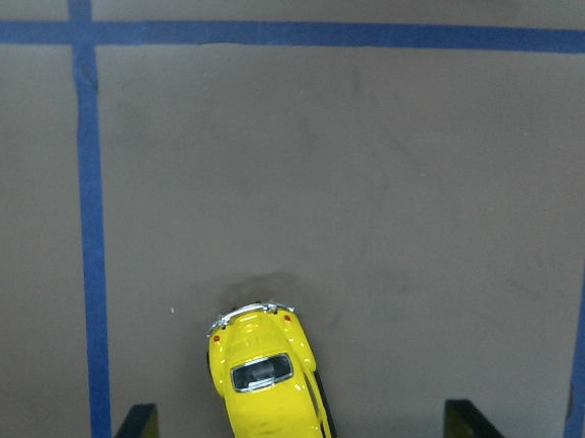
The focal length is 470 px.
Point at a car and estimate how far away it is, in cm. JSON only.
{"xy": [262, 364], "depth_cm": 19.9}
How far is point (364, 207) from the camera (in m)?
0.218
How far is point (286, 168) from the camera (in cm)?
21.4
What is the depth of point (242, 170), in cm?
21.4
